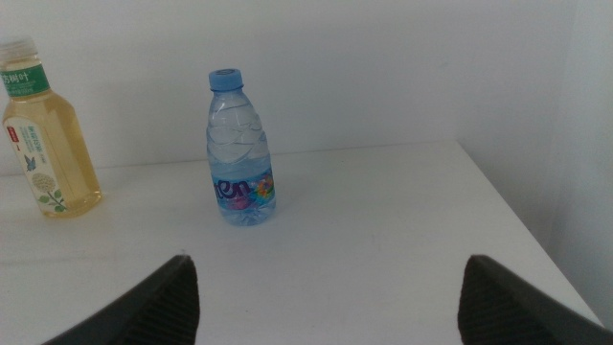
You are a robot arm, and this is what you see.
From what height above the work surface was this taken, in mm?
approx. 261 millimetres
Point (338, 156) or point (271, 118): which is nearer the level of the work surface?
point (338, 156)
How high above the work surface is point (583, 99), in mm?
approx. 81 millimetres
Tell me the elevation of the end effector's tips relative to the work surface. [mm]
approx. 180 millimetres
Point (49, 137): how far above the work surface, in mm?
approx. 95 millimetres
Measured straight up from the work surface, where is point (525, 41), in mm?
approx. 147 millimetres
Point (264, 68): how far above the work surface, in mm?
approx. 129 millimetres
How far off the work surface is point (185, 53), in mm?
approx. 153 millimetres
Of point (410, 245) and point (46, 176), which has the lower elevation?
point (410, 245)
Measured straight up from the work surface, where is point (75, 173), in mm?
approx. 44 millimetres
